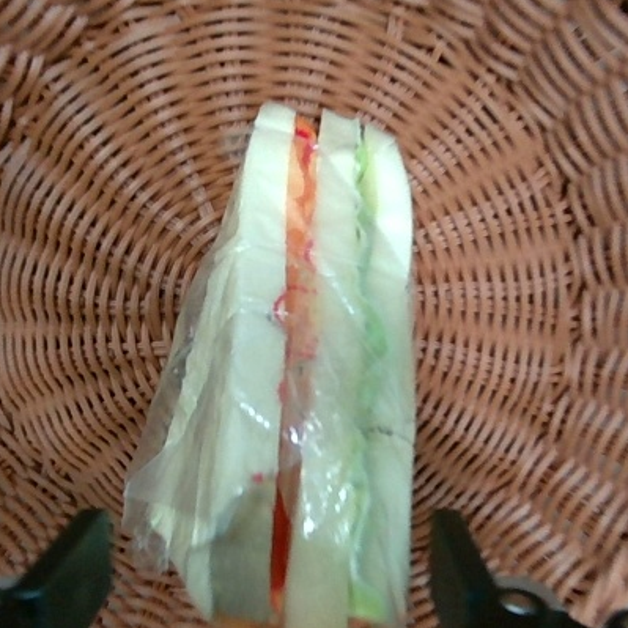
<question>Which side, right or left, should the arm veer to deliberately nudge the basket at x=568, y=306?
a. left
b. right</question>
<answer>b</answer>
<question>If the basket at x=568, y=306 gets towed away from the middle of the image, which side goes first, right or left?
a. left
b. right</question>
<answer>b</answer>
